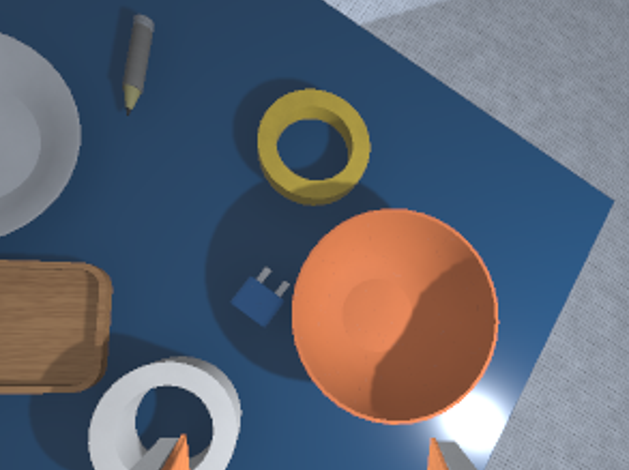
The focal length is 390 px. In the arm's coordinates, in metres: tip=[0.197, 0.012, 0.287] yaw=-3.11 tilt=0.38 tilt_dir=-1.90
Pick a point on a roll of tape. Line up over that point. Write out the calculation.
Roll of tape: at (121, 432)
Where the gripper would land: (281, 362)
Error right in the image ≈ -0.132 m
Error up in the image ≈ -0.053 m
Image right, in the arm's axes = (cos(yaw), sin(yaw)) = (cos(-3.11), sin(-3.11)) = (-1.000, -0.032)
Image up, in the arm's axes = (-sin(yaw), cos(yaw)) = (0.032, -1.000)
Move = error right × image right + error up × image up = -0.132 × (-1.000, -0.032) + (-0.053) × (0.032, -1.000) = (0.130, 0.057) m
Target = tip + move = (0.197, 0.012) + (0.130, 0.057) = (0.327, 0.069) m
Distance to move = √(0.130² + 0.057²) = 0.142 m
Lined up before moving (within 0.02 m)? 0.142 ≥ 0.02, so no
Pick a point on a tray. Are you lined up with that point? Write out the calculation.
Tray: at (13, 327)
Where the gripper would land: (281, 362)
Error right in the image ≈ -0.237 m
Error up in the image ≈ 0.033 m
Image right, in the arm's axes = (cos(yaw), sin(yaw)) = (cos(-3.11), sin(-3.11)) = (-1.000, -0.032)
Image up, in the arm's axes = (-sin(yaw), cos(yaw)) = (0.032, -1.000)
Move = error right × image right + error up × image up = -0.237 × (-1.000, -0.032) + 0.033 × (0.032, -1.000) = (0.238, -0.025) m
Target = tip + move = (0.197, 0.012) + (0.238, -0.025) = (0.435, -0.013) m
Distance to move = √(0.238² + (-0.025)²) = 0.239 m
Lined up (within 0.02 m)? 0.239 ≥ 0.02, so no
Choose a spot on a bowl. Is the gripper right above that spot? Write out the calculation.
Bowl: at (396, 316)
Where the gripper would land: (281, 362)
Error right in the image ≈ 0.116 m
Error up in the image ≈ 0.046 m
Image right, in the arm's axes = (cos(yaw), sin(yaw)) = (cos(-3.11), sin(-3.11)) = (-1.000, -0.032)
Image up, in the arm's axes = (-sin(yaw), cos(yaw)) = (0.032, -1.000)
Move = error right × image right + error up × image up = 0.116 × (-1.000, -0.032) + 0.046 × (0.032, -1.000) = (-0.115, -0.050) m
Target = tip + move = (0.197, 0.012) + (-0.115, -0.050) = (0.082, -0.038) m
Distance to move = √((-0.115)² + (-0.050)²) = 0.125 m
Lined up (within 0.02 m)? 0.125 ≥ 0.02, so no
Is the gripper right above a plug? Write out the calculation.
Plug: at (258, 299)
Where the gripper would land: (281, 362)
Error right in the image ≈ -0.023 m
Error up in the image ≈ 0.061 m
Image right, in the arm's axes = (cos(yaw), sin(yaw)) = (cos(-3.11), sin(-3.11)) = (-1.000, -0.032)
Image up, in the arm's axes = (-sin(yaw), cos(yaw)) = (0.032, -1.000)
Move = error right × image right + error up × image up = -0.023 × (-1.000, -0.032) + 0.061 × (0.032, -1.000) = (0.025, -0.060) m
Target = tip + move = (0.197, 0.012) + (0.025, -0.060) = (0.222, -0.048) m
Distance to move = √(0.025² + (-0.060)²) = 0.065 m
Lined up (within 0.02 m)? 0.065 ≥ 0.02, so no
